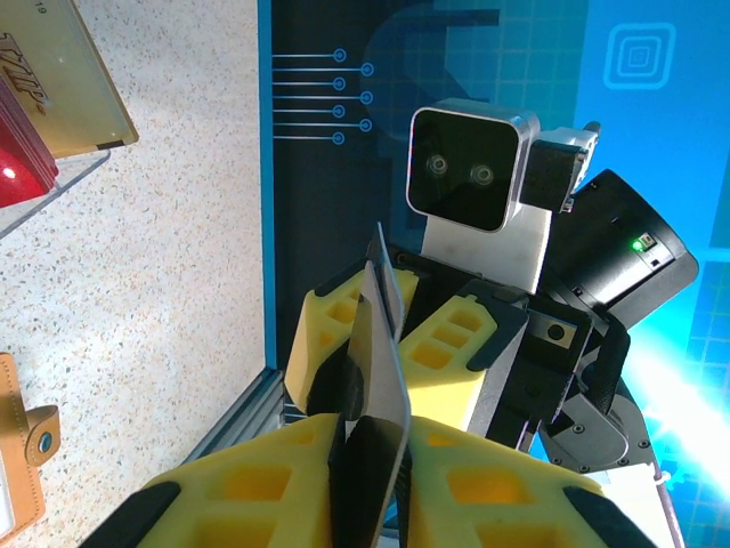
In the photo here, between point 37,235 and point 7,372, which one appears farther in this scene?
point 37,235

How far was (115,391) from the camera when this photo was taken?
1.102 ft

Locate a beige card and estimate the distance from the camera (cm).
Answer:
(57, 69), 18.9 cm

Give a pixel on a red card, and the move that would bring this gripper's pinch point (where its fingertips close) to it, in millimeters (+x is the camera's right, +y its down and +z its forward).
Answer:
(17,160), offset (-144, -81, 87)

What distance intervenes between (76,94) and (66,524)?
277 mm

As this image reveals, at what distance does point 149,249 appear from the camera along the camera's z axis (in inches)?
14.40

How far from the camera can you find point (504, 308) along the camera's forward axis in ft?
0.50

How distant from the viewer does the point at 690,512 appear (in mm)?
665

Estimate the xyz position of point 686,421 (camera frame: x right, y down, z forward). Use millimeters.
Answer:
(465, 215, 636)

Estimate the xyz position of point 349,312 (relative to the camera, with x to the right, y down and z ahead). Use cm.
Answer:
(-0.5, 1.2, 14.3)

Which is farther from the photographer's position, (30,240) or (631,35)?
(631,35)

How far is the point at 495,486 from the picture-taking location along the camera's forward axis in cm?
6.9

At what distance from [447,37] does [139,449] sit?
1.953ft

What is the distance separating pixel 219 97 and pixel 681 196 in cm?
58.6

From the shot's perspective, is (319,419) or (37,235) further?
(37,235)

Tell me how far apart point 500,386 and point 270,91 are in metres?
0.60

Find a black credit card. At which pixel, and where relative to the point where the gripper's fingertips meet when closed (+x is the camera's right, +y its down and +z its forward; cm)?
[382,344], offset (0.2, -2.1, -1.0)

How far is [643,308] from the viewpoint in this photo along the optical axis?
0.760 ft

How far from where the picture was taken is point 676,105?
1.819 ft

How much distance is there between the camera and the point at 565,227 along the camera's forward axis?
0.23 m
